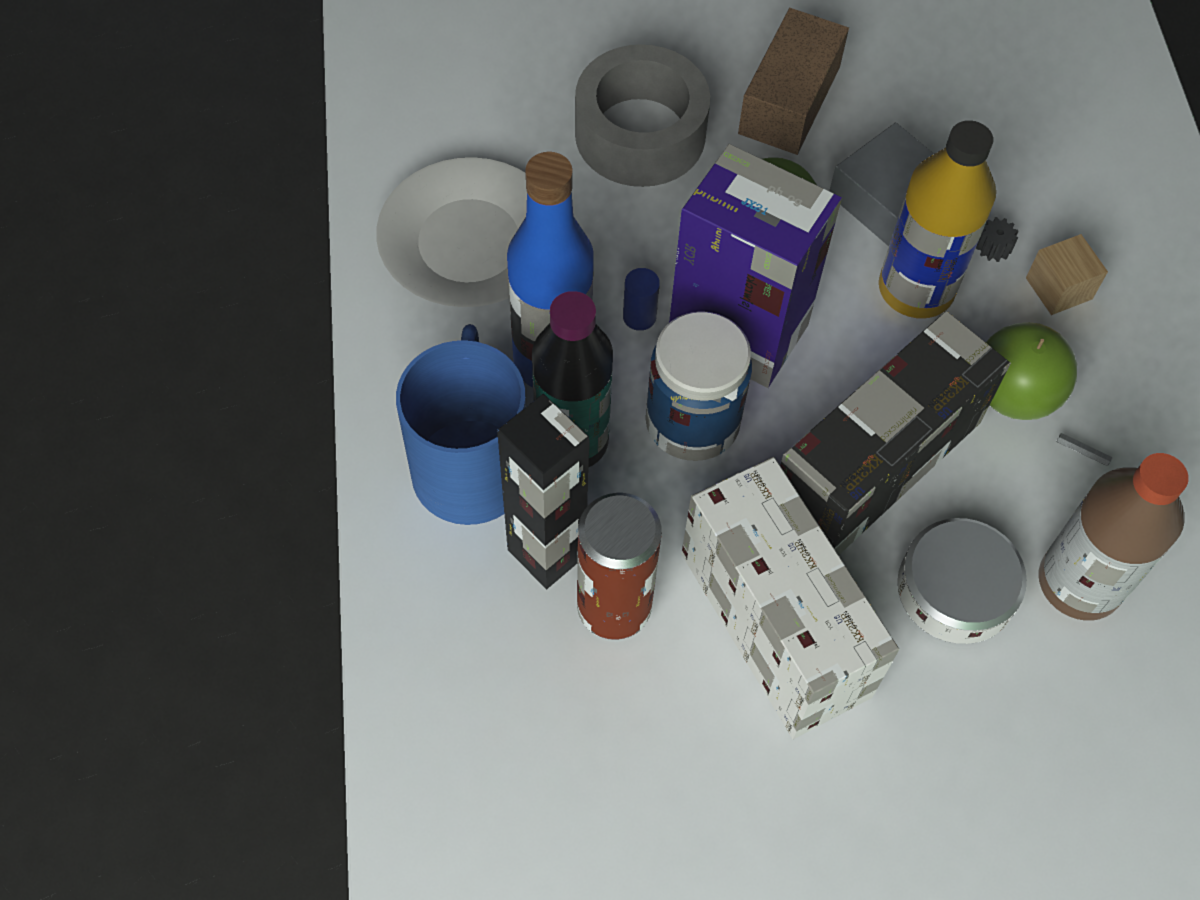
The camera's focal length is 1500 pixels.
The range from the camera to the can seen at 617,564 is 93.9 cm.
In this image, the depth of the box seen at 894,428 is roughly 103.6 cm.
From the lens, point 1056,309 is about 118.3 cm away.
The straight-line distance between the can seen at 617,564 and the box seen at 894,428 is 23.2 cm.
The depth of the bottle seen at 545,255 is 100.6 cm.
